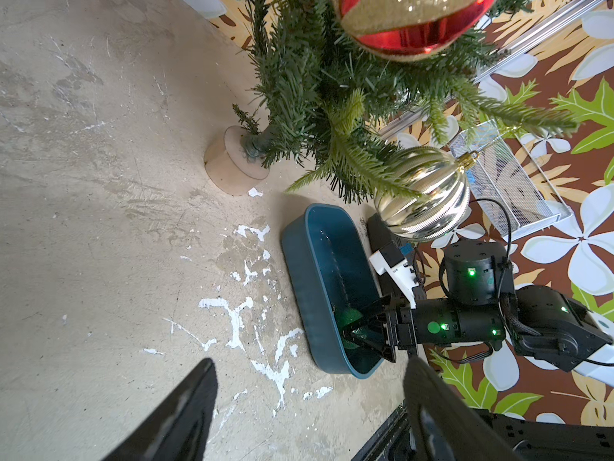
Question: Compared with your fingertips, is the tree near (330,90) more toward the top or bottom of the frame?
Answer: Top.

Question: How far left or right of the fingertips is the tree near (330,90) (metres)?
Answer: 0.014 m right.

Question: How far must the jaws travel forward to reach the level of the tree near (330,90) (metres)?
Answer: Around 0.163 m.

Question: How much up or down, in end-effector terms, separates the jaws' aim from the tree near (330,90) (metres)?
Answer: 0.087 m up.

